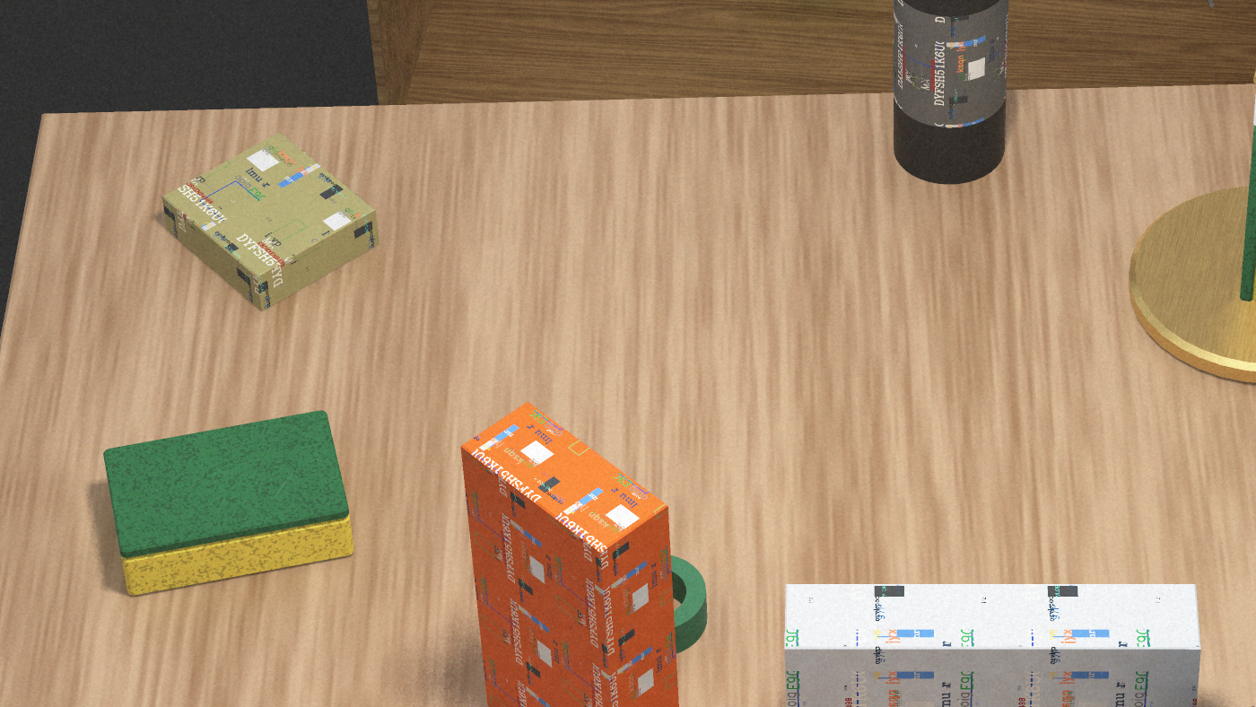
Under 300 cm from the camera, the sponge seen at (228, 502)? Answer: yes
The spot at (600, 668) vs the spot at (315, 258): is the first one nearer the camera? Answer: yes
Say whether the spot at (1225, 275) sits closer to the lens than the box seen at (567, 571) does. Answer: no
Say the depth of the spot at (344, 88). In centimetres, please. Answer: It's 362 cm away.
